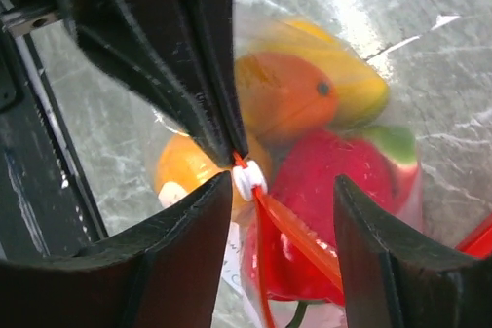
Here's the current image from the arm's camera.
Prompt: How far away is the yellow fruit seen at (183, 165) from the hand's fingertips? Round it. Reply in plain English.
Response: Distance is 6 centimeters.

